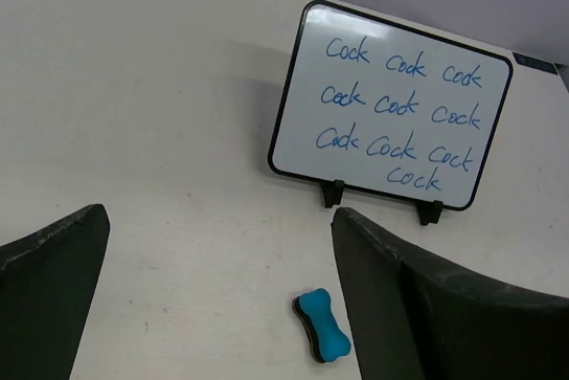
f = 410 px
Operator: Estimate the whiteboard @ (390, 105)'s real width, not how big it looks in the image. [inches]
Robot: Around 8.2 inches across.
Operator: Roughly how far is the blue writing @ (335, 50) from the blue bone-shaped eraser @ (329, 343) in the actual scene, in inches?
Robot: ~13.0 inches
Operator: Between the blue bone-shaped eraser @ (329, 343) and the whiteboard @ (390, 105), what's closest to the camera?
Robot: Pretty sure it's the blue bone-shaped eraser.
